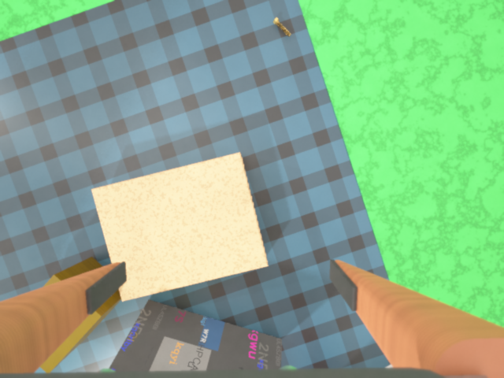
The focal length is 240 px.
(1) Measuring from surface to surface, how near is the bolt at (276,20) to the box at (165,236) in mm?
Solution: 112
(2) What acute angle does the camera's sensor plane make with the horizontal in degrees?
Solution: 2
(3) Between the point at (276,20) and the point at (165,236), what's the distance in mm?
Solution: 206
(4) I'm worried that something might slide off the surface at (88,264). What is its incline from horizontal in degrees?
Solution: 90
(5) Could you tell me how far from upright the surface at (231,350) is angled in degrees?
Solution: 28
